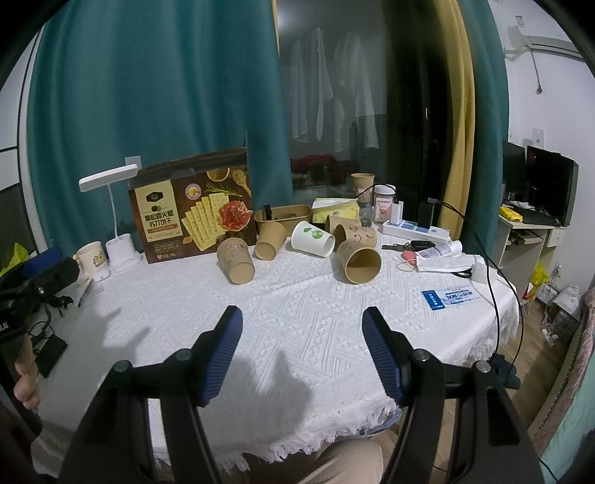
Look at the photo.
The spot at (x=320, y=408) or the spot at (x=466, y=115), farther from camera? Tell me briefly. The spot at (x=466, y=115), by depth.
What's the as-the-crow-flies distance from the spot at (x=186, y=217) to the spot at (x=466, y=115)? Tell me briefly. About 114.1 cm apart.
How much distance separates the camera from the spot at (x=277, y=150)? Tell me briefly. Around 61.7 cm.
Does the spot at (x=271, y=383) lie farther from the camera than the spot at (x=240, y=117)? no
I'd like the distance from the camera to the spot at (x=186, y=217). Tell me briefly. Somewhere near 54.3 cm.
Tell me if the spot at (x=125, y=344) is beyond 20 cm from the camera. yes
